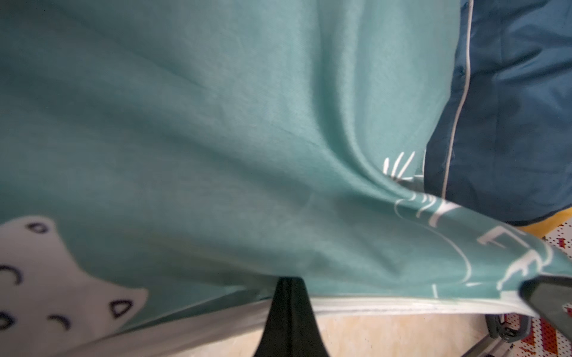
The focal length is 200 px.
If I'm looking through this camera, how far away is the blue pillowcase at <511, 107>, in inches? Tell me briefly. From the viewpoint of this photo, the blue pillowcase at <511, 107> is 8.4 in away.
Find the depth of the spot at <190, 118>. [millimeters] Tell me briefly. The spot at <190, 118> lies at roughly 86 mm from the camera.
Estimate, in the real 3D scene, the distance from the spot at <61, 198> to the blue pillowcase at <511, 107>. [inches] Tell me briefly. The distance separating the spot at <61, 198> and the blue pillowcase at <511, 107> is roughly 14.2 in.
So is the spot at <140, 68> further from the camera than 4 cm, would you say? Yep
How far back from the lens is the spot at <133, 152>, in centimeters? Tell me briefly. The spot at <133, 152> sits 8.0 cm from the camera.
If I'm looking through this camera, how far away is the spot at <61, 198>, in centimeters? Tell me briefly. The spot at <61, 198> is at a depth of 7.1 cm.
